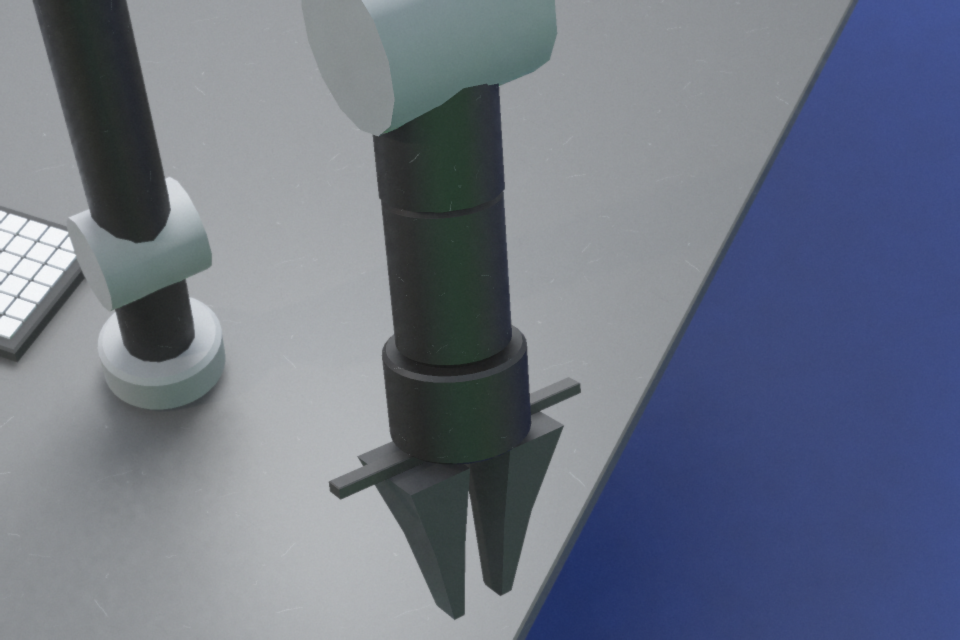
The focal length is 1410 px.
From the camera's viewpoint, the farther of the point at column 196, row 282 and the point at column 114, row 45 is the point at column 196, row 282.
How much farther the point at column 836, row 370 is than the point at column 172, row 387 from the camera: 115.5 cm.
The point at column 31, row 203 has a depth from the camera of 116.4 cm.
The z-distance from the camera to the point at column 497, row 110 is 55.3 cm.
